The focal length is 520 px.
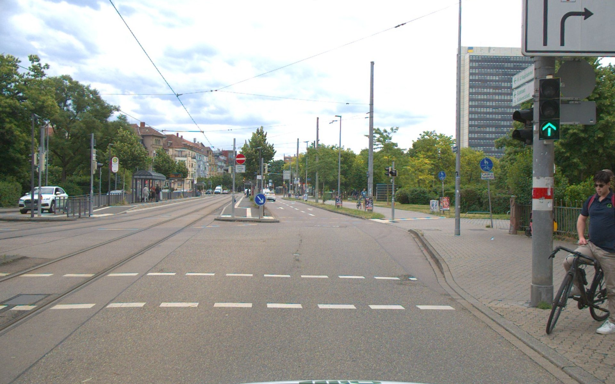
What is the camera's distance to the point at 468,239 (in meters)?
17.0

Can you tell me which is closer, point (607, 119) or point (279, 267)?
point (279, 267)

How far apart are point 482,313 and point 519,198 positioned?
12.8 m

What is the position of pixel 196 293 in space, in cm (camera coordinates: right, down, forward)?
(-173, 148, 770)

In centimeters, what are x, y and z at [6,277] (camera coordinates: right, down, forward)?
(-534, 148, 902)

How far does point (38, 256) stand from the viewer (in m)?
11.7

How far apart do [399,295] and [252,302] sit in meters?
2.31

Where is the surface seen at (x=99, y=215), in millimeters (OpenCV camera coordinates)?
(-12516, 1502, 30311)

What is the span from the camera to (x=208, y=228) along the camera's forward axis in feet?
70.5

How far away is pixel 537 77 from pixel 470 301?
3.35 metres

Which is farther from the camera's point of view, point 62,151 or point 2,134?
point 62,151

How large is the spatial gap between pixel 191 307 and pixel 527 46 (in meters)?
5.64

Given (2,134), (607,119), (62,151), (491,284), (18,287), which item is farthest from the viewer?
(62,151)

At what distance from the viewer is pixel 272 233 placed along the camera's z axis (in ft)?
65.2

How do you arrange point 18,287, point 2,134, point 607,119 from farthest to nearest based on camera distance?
point 2,134, point 607,119, point 18,287

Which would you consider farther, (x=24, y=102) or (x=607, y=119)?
(x=24, y=102)

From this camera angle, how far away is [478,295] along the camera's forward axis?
8.15 m

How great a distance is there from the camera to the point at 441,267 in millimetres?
11401

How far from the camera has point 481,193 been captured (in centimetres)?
4033

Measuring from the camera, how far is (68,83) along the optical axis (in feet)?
195

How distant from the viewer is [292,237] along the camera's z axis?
60.6ft

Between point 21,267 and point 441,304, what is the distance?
320 inches

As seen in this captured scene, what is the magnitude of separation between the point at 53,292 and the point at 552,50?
7952 mm
